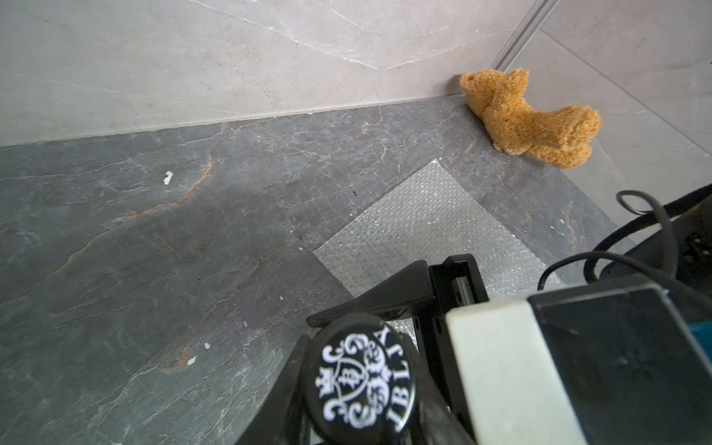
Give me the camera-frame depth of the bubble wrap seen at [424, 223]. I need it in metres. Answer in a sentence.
It's about 0.387 m away.
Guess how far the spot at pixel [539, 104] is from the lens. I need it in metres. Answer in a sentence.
It's roughly 0.675 m from the lens.
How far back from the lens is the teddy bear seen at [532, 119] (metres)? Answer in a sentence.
The teddy bear seen at [532, 119] sits about 0.505 m away.
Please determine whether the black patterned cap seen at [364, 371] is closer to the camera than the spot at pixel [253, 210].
Yes.
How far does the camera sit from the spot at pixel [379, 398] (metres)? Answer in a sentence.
Its depth is about 0.060 m.
